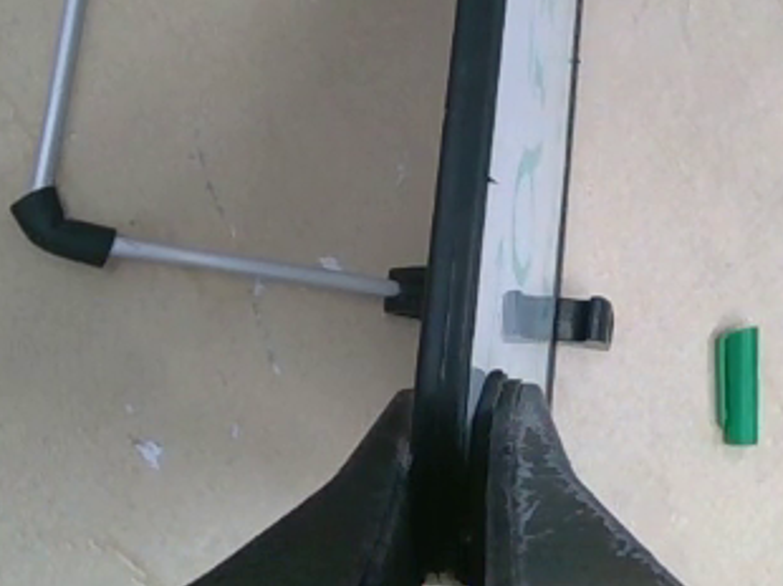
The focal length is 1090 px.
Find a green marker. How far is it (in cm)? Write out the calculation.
Location: (738, 344)
Opposite edges: (736, 332), (736, 445)
Size in pixels = 445 - 332 = 113 px
Physical size: about 4.0 cm
Distance from the camera = focal length * physical size / size in pixels = 1090 * 4.0 / 113 = 38.6 cm
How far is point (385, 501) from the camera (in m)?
0.104
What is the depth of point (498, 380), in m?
0.135
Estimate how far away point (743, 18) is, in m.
0.424
